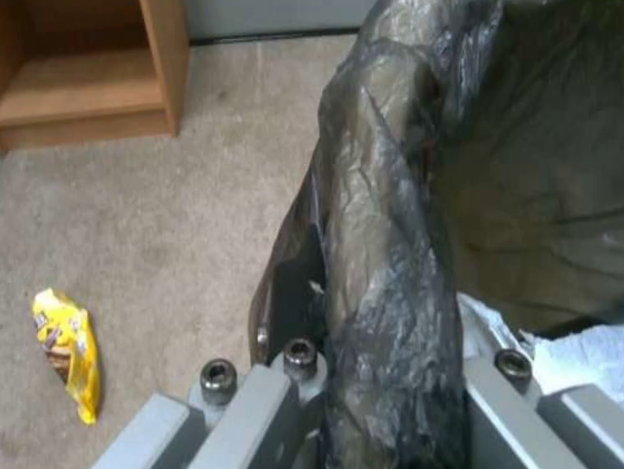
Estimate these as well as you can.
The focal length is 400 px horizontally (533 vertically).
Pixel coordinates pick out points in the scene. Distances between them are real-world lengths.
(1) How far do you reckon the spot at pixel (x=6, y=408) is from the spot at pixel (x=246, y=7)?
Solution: 0.861 m
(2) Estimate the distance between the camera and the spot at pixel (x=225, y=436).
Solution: 0.081 m
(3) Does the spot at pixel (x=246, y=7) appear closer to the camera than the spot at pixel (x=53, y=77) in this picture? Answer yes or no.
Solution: no
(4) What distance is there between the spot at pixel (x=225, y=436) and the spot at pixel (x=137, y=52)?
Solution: 1.019 m
